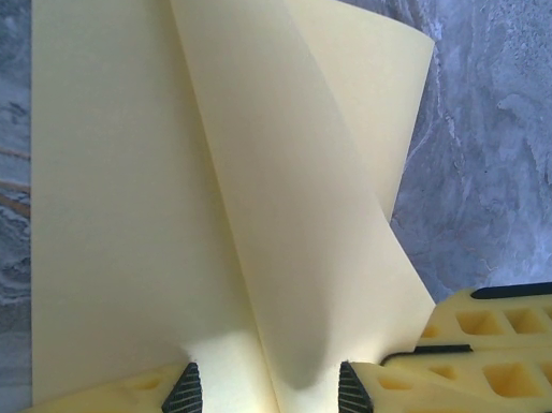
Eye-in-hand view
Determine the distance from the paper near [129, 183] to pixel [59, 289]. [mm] 21 mm.
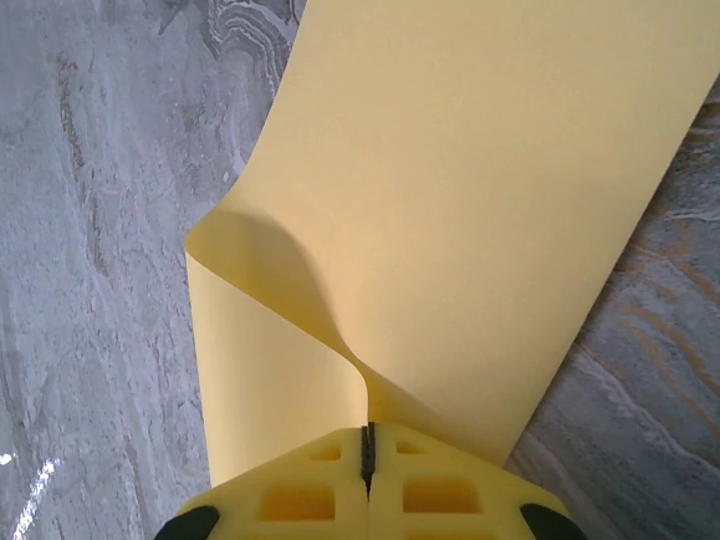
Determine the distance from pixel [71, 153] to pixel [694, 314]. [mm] 230 mm.
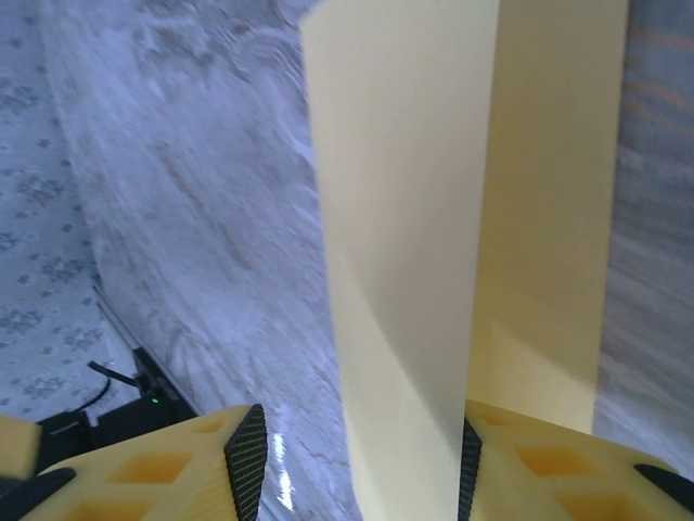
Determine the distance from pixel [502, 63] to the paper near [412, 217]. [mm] 48 mm.
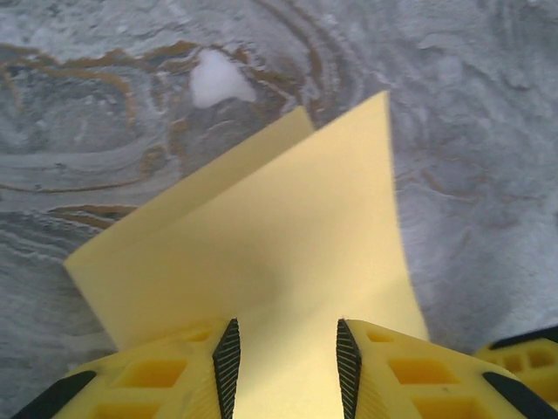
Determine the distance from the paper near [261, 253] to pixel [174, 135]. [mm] 46 mm.
